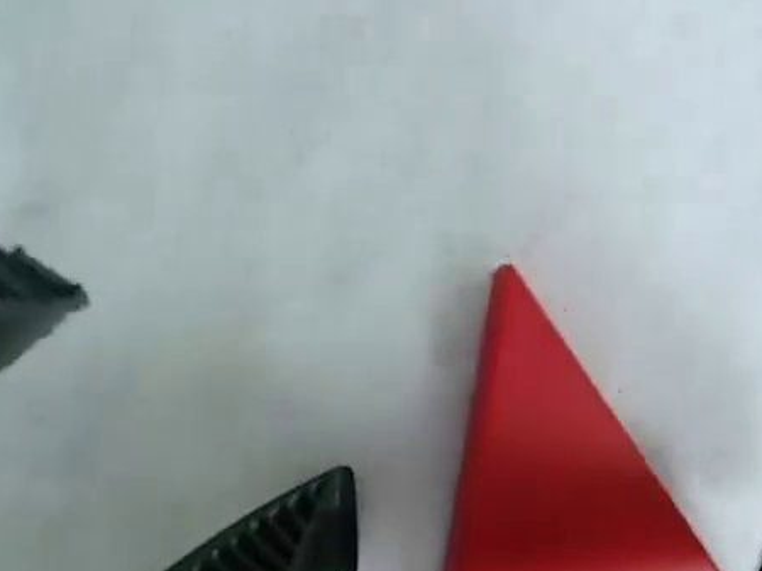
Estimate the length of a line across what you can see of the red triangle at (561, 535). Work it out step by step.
Actual size ~ 5.0 cm
Opposite edges: (455, 518), (711, 559)
Size in pixels = sqrt((711 - 455)**2 + (559 - 518)**2) = 259 px
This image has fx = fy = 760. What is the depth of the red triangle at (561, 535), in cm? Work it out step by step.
Depth = focal length * actual size / size in pixels = 760 * 5.0 / 259 = 14.7 cm
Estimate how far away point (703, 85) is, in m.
0.141
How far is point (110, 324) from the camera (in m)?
0.130
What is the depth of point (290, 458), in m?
0.137
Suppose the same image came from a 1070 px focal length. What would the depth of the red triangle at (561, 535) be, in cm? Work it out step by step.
Depth = focal length * actual size / size in pixels = 1070 * 5.0 / 259 = 20.7 cm
